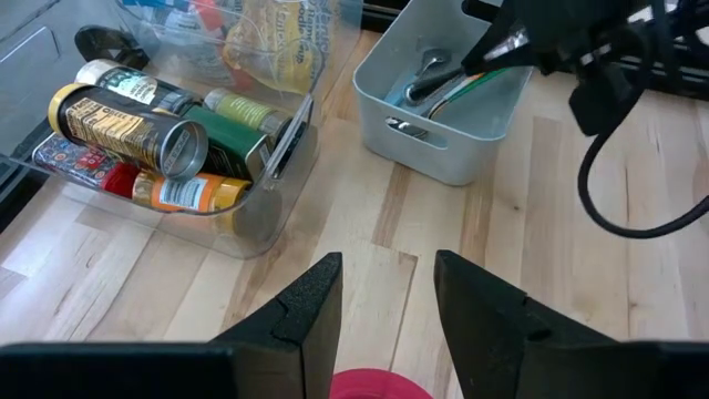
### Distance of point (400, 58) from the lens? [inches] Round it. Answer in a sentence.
In camera coordinates, point (400, 58) has a depth of 15 inches.

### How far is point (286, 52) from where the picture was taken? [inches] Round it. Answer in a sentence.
From where the picture was taken, point (286, 52) is about 14 inches away.

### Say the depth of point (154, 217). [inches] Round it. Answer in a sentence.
Relative to the camera, point (154, 217) sits at a depth of 12 inches.

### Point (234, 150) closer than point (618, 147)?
yes

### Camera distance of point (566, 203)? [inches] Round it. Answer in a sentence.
From the lens, point (566, 203) is about 13 inches away.

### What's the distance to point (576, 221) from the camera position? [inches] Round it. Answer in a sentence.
Along the camera's viewing axis, point (576, 221) is 13 inches out.

